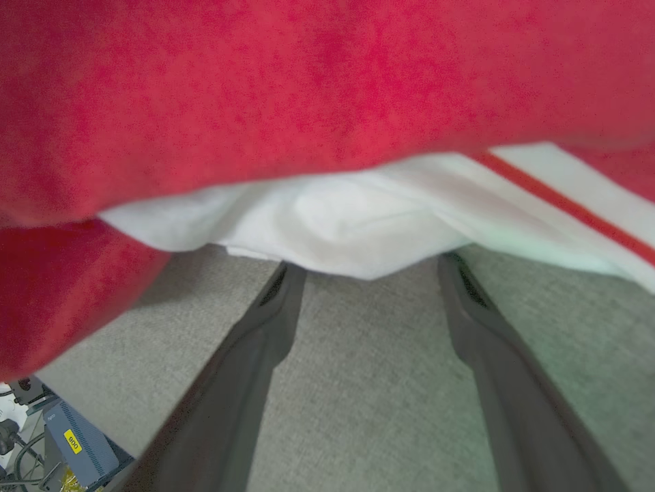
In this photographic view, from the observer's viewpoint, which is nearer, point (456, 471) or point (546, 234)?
point (546, 234)

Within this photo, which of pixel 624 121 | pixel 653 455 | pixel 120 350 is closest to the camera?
pixel 624 121

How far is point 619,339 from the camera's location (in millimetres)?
77

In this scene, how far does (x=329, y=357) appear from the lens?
0.341 feet

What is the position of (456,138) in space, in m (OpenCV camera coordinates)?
(0.028, -0.023, 0.069)

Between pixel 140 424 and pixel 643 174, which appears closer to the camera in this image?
pixel 643 174

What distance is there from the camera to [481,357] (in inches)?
2.78

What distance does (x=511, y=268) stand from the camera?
0.082m

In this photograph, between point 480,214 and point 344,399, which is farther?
point 344,399

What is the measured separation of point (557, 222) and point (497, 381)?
0.120 ft

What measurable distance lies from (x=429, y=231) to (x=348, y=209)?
0.068ft

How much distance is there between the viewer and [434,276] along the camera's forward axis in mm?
88

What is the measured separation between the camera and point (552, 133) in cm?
6.3

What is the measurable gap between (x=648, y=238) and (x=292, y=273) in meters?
0.086

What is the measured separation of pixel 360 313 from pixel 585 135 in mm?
70

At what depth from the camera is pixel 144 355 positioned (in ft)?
0.430

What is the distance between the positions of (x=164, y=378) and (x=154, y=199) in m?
0.080

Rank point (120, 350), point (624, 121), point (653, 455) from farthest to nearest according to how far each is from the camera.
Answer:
point (120, 350), point (653, 455), point (624, 121)

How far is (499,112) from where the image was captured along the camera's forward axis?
64mm

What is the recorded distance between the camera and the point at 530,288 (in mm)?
82

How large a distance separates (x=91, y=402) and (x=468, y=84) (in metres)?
0.193

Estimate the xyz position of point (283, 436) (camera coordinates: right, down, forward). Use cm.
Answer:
(-1.5, 6.6, 11.8)

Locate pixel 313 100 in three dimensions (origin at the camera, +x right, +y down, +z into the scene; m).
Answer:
(-0.003, -0.031, 0.072)
